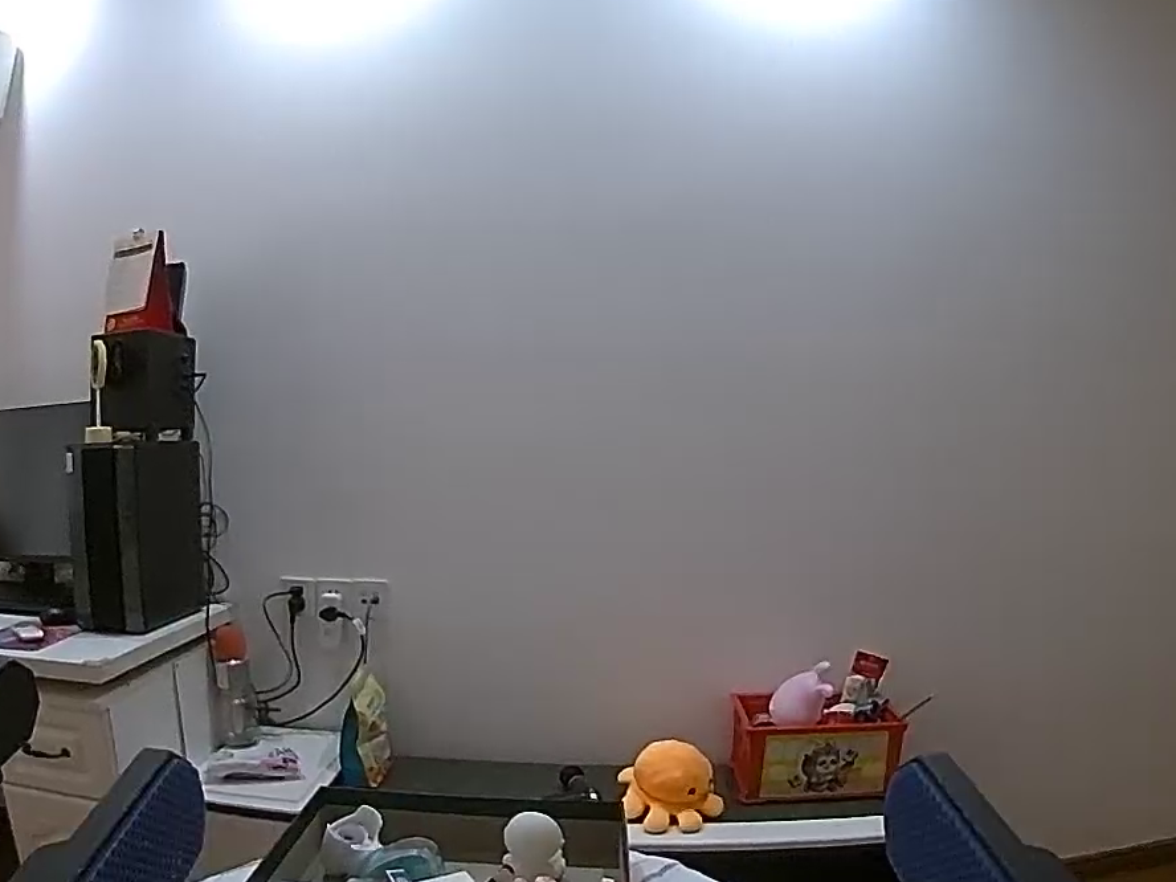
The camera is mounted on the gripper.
Q: Planning a pinch grasp on the orange plush toy: how wide is it?
A: ~0.5 ft
Q: The red crate — depth?
A: ~4.7 ft
